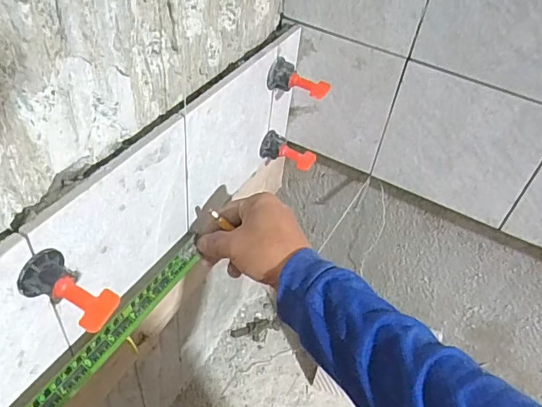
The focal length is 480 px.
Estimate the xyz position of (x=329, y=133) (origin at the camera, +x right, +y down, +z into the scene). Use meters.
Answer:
(0.068, -0.082, 0.566)

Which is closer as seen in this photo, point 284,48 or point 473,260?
point 284,48

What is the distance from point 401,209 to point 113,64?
0.412 metres

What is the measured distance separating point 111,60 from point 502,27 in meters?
0.320

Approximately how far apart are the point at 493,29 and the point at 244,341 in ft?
1.969

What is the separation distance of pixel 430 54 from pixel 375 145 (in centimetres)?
12.1

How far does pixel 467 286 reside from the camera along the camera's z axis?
0.632 m

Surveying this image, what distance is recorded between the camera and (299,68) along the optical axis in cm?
53.4

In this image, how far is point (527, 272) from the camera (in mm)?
574

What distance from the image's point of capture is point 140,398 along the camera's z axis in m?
0.596

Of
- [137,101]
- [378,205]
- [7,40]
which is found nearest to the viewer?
[7,40]

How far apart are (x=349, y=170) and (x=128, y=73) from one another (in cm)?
34.6

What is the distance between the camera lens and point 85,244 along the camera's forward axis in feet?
1.073

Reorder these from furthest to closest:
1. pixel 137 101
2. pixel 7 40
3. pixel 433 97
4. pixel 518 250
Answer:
pixel 518 250, pixel 433 97, pixel 137 101, pixel 7 40

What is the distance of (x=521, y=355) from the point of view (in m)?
0.655

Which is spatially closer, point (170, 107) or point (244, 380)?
point (170, 107)

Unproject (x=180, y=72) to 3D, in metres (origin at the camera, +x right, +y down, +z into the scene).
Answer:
(-0.072, -0.105, 0.386)

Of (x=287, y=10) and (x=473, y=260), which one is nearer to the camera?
(x=287, y=10)

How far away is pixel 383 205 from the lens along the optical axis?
0.617 metres

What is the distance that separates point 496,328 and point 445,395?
412 mm

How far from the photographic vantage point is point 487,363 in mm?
689

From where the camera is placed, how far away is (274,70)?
1.566 feet

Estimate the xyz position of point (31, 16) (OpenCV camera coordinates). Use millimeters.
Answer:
(-121, -95, 241)
